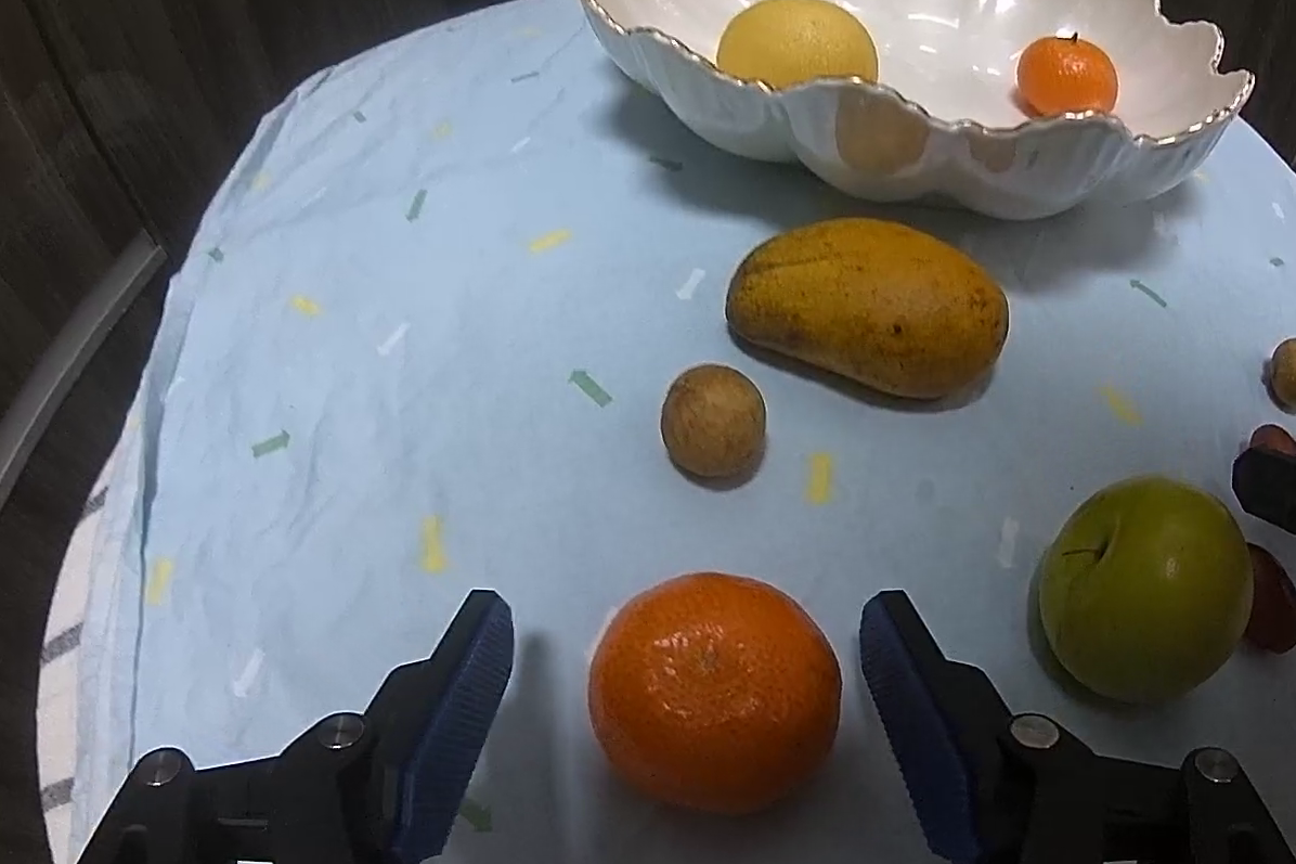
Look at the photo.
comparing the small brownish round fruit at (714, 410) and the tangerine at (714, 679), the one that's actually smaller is the small brownish round fruit.
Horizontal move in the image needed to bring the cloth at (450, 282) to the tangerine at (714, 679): right.
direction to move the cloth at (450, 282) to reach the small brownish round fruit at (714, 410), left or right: right
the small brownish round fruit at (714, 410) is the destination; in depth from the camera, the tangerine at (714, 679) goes farther
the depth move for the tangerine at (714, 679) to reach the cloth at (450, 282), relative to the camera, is farther
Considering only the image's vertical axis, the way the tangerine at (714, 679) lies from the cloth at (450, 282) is down.
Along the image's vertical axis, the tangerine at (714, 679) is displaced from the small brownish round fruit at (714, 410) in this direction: down.
